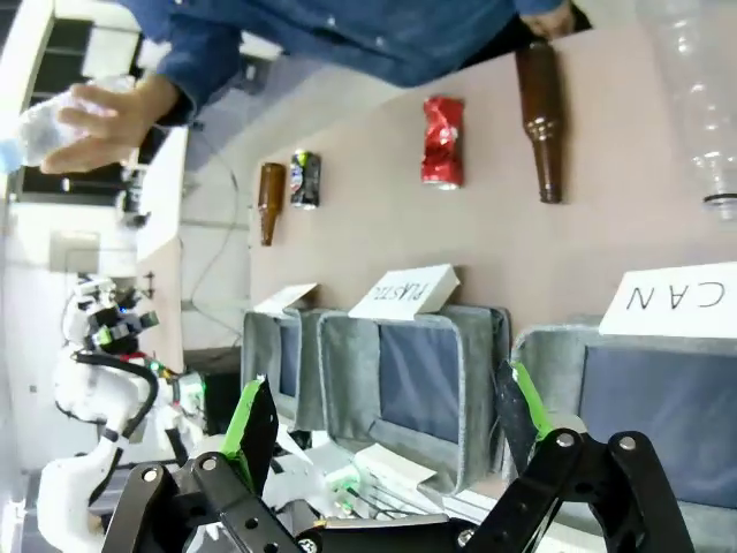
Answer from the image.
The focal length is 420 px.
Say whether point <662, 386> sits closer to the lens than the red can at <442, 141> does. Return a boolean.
True
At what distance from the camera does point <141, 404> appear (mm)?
715 millimetres.
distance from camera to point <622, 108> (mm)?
372 millimetres.
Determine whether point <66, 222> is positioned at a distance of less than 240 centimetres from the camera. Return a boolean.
False
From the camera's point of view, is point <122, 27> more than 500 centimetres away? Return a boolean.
False
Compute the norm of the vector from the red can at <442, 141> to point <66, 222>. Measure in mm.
4306 millimetres.
